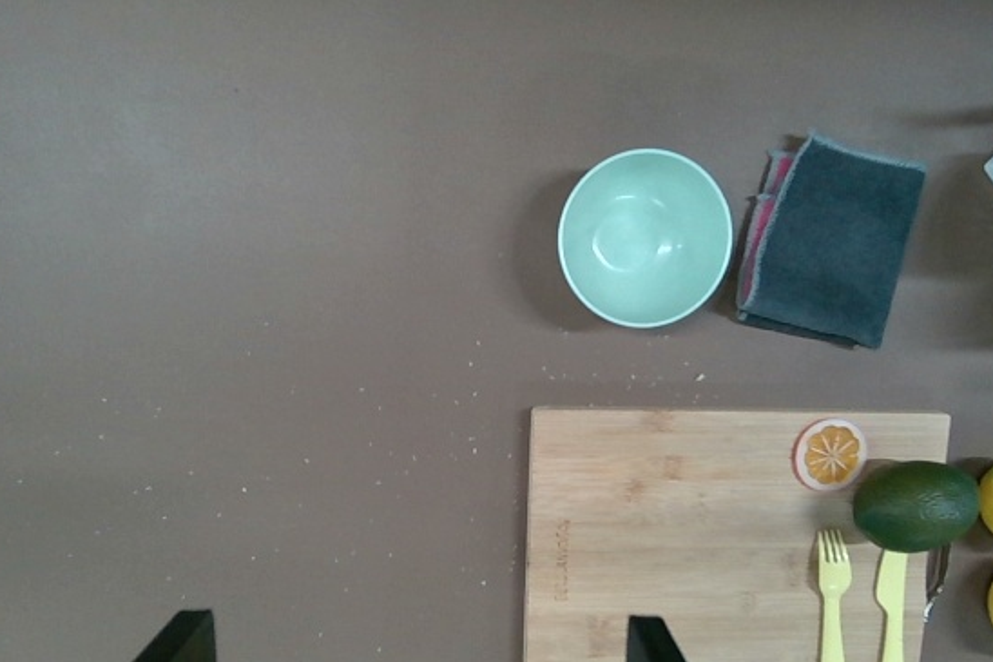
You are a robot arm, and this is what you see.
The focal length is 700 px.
### From this photo, how wide is the pale green bowl at pixel (644, 229)? No need to be exact. Tell me briefly.
Around 5 in, I'd say.

### Report the depth value at the pale green bowl at pixel (644, 229). No need to be exact. Tell me briefly.
20 in, roughly.

